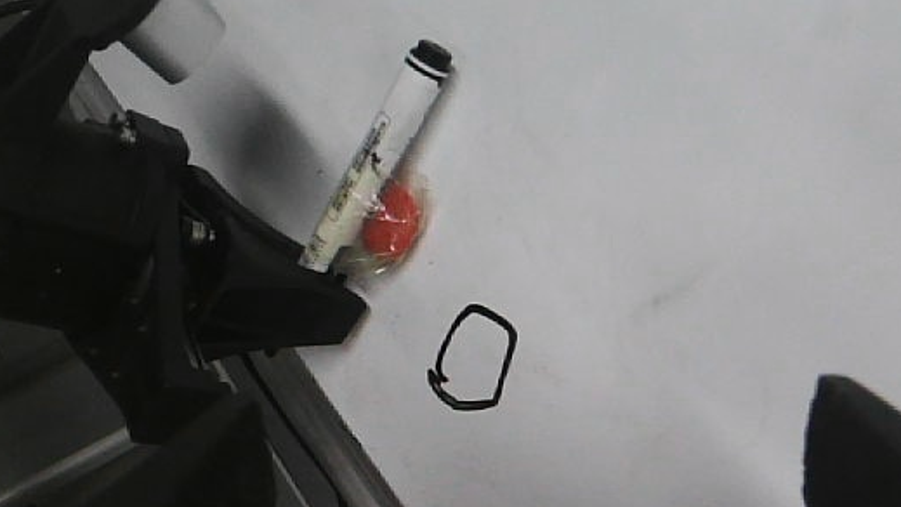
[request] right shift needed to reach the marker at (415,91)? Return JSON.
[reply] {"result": false}
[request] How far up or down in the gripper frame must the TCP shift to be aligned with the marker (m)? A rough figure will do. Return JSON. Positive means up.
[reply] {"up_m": 0.01}
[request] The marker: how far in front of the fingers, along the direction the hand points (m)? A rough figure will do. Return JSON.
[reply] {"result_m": 0.19}
